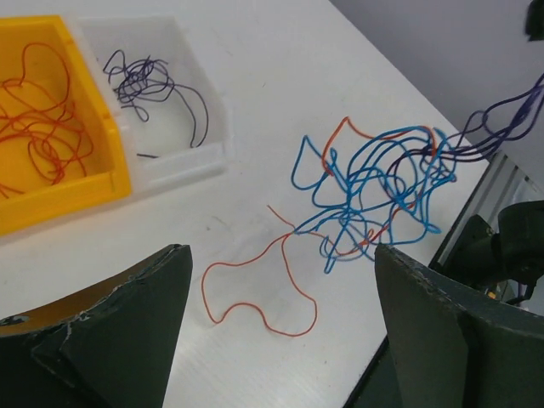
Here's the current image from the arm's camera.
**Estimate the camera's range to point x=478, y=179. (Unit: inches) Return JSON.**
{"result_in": 24.6}

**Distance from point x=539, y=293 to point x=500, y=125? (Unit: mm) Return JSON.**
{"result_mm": 320}

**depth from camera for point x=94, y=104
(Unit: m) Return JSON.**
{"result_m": 0.330}

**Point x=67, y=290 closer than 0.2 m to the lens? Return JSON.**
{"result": false}

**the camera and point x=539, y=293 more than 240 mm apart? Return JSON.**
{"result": true}

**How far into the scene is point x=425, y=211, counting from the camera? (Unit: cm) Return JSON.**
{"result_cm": 54.1}

